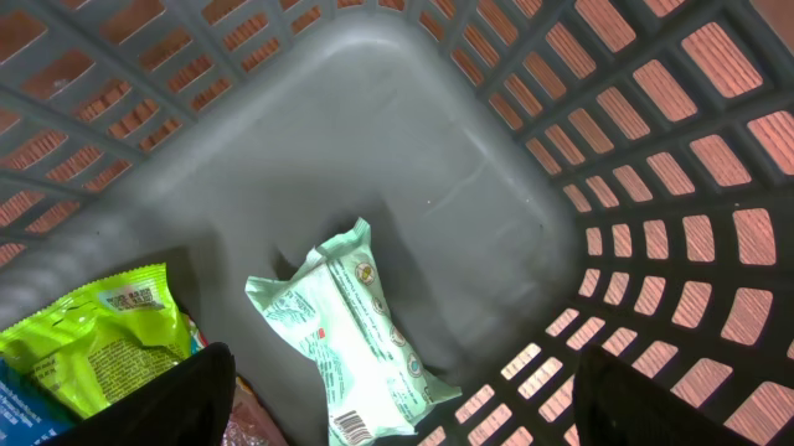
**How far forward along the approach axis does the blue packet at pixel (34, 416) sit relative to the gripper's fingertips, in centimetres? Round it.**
about 7 centimetres

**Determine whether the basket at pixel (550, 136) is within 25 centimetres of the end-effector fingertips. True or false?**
true

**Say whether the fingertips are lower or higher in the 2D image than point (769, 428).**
higher

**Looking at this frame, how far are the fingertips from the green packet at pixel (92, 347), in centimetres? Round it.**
about 21 centimetres

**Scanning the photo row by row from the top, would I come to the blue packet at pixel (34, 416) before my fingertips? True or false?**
false

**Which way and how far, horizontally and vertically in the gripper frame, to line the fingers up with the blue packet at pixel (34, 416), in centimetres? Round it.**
left by 19 centimetres and down by 11 centimetres

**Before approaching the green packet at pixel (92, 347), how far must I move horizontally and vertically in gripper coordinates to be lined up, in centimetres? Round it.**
left by 17 centimetres and down by 8 centimetres

